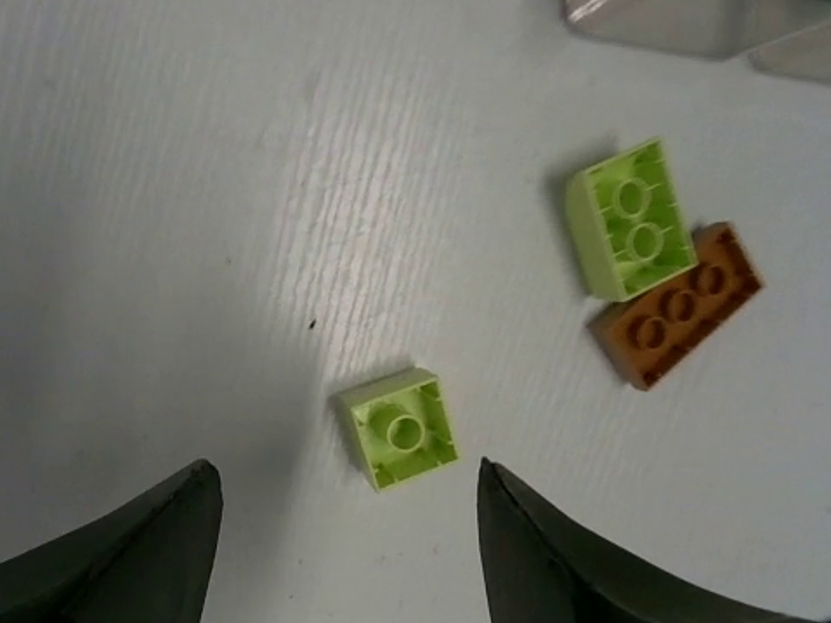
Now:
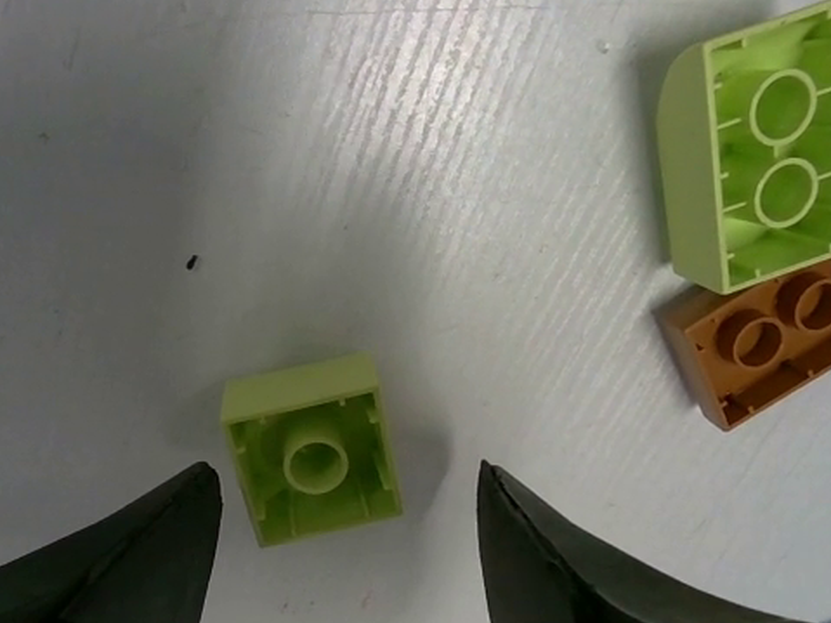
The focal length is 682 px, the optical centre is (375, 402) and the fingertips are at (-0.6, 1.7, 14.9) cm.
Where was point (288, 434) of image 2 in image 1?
[387, 414]
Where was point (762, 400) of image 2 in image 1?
[665, 368]
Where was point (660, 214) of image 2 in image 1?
[579, 266]
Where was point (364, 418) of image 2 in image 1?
[431, 401]
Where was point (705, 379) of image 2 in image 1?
[627, 360]
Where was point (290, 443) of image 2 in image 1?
[389, 419]
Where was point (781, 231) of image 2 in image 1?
[649, 265]
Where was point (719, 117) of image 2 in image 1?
[599, 206]
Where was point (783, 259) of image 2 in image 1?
[654, 278]
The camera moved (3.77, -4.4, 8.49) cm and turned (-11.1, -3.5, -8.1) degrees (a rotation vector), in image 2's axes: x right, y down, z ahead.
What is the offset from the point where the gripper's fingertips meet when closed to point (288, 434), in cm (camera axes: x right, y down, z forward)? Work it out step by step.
Match in image 1: (387, 414)
Lens distortion: small
Without the rotation = (387, 414) rotated by (11.1, 3.5, 8.1) degrees = (437, 285)
Disparity in x = 437 − 288 = 149 px
Pixels from centre = 437 − 375 = 62 px
Depth = (focal length × move right − pixels from centre × move ahead) / disparity = (682 × 3.77 − 62 × 8.49) / 149 = (2571.14 − 526.38) / 149 = 2044.76 / 149 = 13.7 cm
Right of the camera = (x − centre x) × depth / focal length = (288 − 375) × 13.7 / 682 = -1.7 cm
Down from the camera = (y − centre y) × depth / focal length = (434 − 402) × 13.7 / 682 = 0.6 cm
Offset = (right, down, depth) − fingertips = (-1.7, 0.6, 13.7) − (-0.6, 1.7, 14.9) = (-1.1, -1.1, -1.2) cm
Between the fingers? maybe
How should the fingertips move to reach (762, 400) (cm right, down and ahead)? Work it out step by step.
Match in image 1: (665, 368)
Lens distortion: small
Without the rotation = (665, 368) rotated by (11.1, 3.5, 8.1) degrees = (735, 277)
Disparity in y = 277 − 400 = -123 px
Pixels from centre = 277 − 402 = -125 px
Depth = (focal length × move down − pixels from centre × move ahead) / disparity = (682 × (-4.4) − (-125) × 8.49) / (-123) = (-3000.8 − (-1061.25)) / (-123) = -1939.55 / (-123) = 15.8 cm
Right of the camera = (x − centre x) × depth / focal length = (762 − 375) × 15.8 / 682 = 9.0 cm
Down from the camera = (y − centre y) × depth / focal length = (400 − 402) × 15.8 / 682 = 0.0 cm
Offset = (right, down, depth) − fingertips = (9.0, 0.0, 15.8) − (-0.6, 1.7, 14.9) = (9.6, -1.7, 0.9) cm
Between the fingers? no
